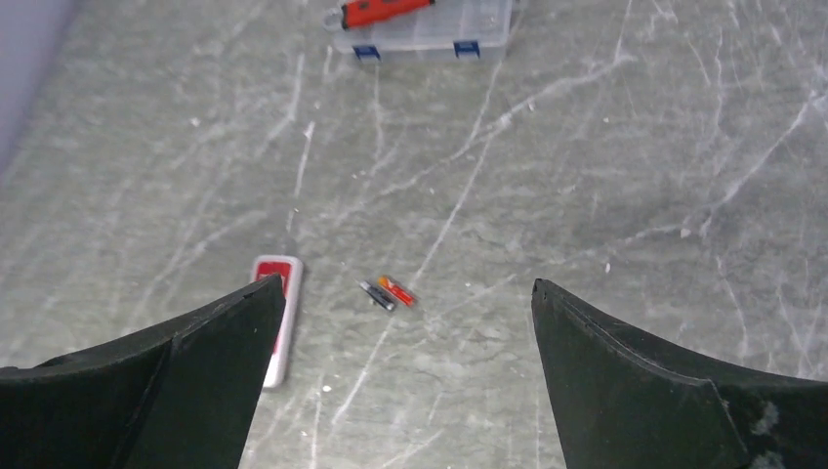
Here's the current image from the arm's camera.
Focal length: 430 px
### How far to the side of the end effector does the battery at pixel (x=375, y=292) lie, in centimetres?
4.1 centimetres left

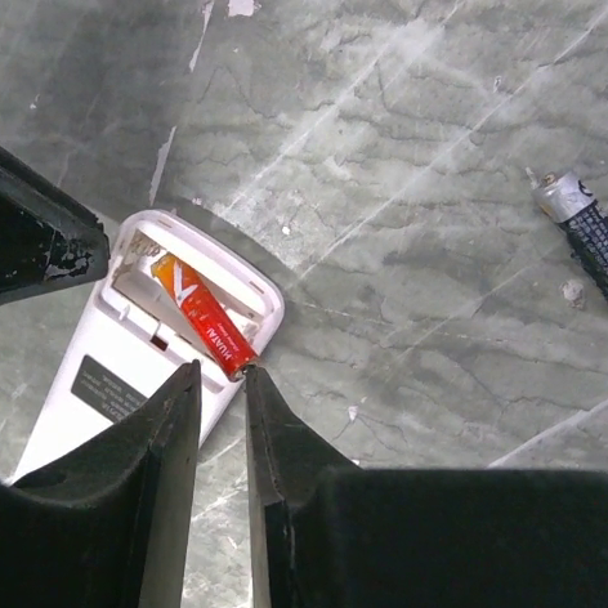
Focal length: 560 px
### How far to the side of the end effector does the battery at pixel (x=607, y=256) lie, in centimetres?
8.7 centimetres right

